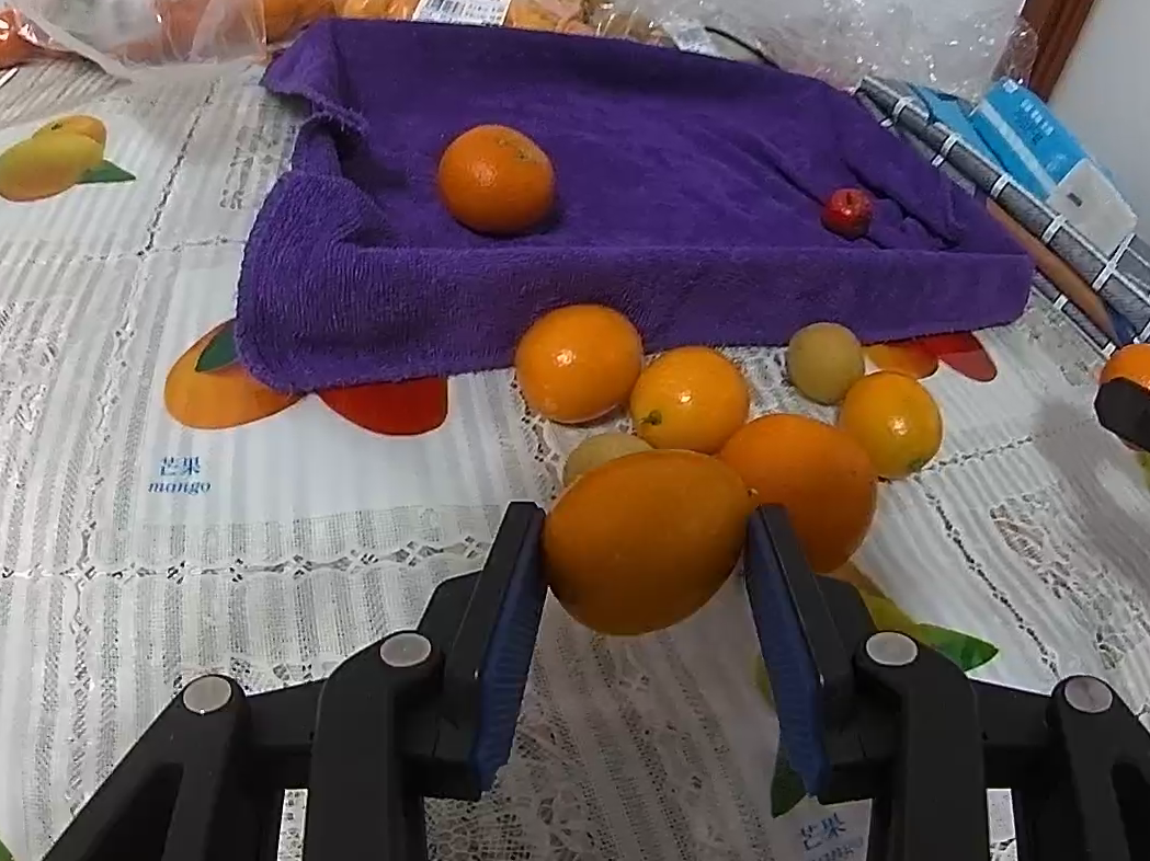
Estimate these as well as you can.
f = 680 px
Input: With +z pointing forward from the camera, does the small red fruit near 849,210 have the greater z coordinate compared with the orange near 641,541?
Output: Yes.
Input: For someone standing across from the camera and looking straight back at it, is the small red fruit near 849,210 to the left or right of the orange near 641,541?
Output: Left.
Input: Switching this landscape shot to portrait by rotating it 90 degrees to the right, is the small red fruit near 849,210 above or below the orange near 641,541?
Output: Below.
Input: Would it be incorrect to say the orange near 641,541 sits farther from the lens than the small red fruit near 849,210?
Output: Yes.
